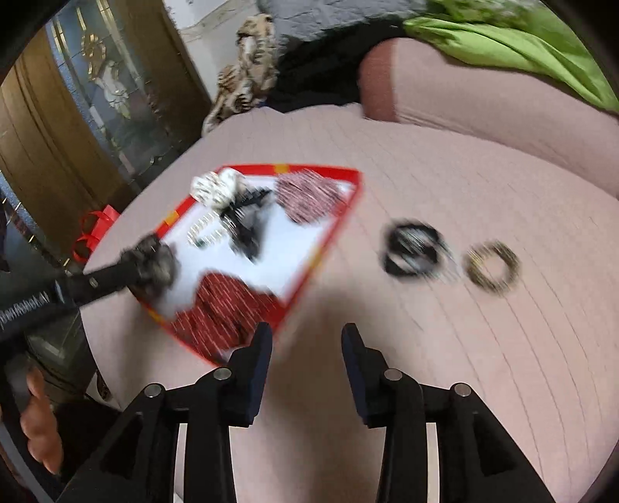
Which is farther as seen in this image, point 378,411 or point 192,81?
point 192,81

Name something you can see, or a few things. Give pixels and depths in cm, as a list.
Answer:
- bare pink cushion (484,368): 13.3 cm

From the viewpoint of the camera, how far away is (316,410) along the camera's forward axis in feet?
0.495

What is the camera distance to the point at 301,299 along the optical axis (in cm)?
21.4

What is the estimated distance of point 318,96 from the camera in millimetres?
523

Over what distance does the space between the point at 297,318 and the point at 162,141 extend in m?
1.113

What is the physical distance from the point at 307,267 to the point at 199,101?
119.3cm

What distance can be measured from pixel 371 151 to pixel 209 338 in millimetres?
352

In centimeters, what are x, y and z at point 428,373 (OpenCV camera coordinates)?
(9.1, 7.9, 14.6)

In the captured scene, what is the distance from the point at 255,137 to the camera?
50.9cm

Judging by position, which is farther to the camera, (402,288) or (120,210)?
(120,210)

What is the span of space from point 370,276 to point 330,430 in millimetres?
135

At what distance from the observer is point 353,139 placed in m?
0.392

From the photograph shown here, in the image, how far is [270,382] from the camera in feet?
0.567

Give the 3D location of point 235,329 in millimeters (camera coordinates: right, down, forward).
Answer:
(-54, 48, 175)

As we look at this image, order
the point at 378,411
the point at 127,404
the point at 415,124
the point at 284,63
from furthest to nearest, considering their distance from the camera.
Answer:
the point at 284,63 → the point at 415,124 → the point at 127,404 → the point at 378,411

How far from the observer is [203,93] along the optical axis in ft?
2.860

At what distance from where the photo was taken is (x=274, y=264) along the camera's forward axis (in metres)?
0.241
